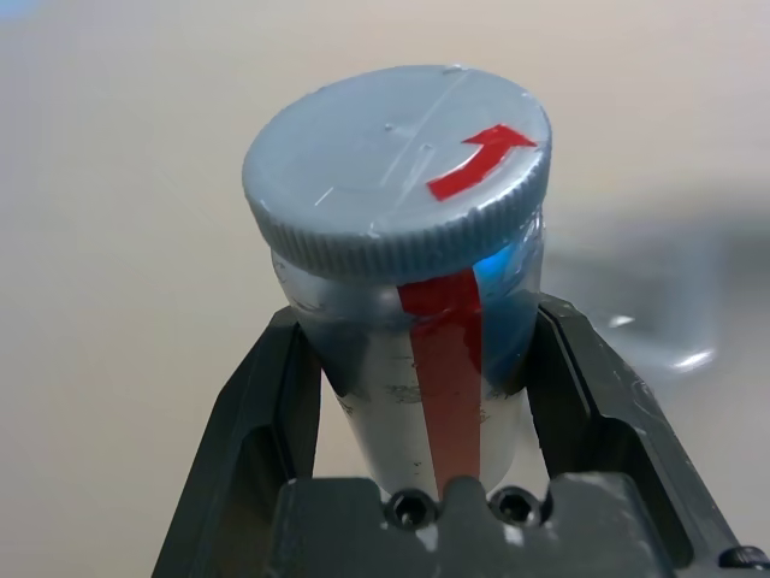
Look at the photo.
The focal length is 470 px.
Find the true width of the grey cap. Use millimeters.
50 mm

